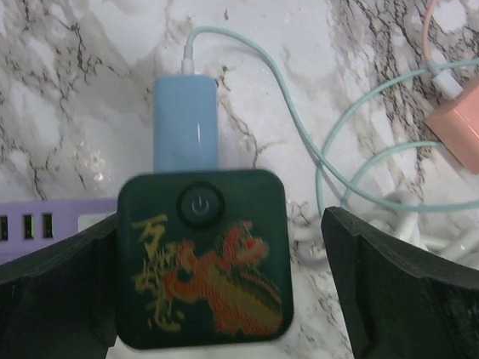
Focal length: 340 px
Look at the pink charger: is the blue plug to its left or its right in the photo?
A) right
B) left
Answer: B
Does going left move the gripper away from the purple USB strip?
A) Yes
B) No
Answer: B
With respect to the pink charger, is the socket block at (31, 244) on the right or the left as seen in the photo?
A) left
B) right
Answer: A
